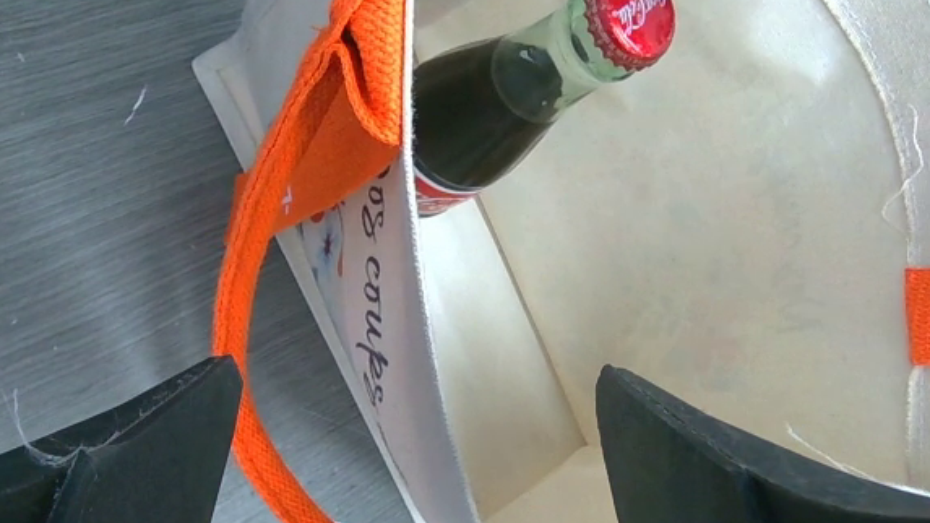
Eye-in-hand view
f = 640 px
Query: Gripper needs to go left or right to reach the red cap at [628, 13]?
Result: right
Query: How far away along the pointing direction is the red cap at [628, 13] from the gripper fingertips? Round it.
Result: 8 cm
